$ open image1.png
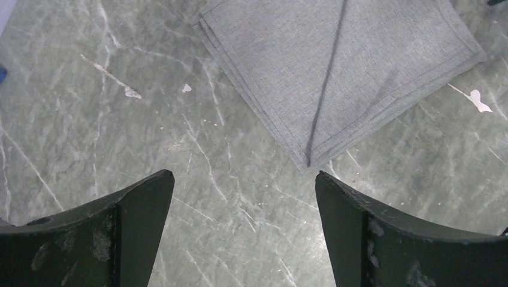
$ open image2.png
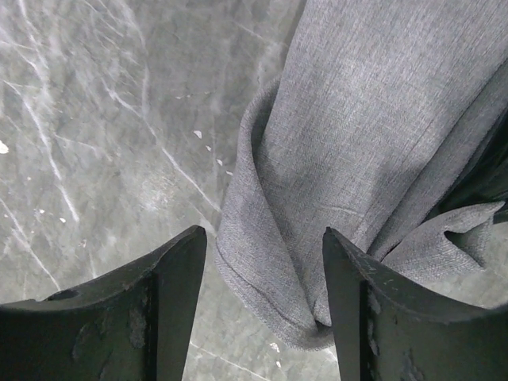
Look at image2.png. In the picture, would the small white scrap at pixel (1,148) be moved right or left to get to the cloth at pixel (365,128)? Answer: right
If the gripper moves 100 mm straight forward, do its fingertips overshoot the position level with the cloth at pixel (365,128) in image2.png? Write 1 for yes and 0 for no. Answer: 1
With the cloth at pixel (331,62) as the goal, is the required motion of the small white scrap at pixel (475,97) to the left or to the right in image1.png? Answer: left
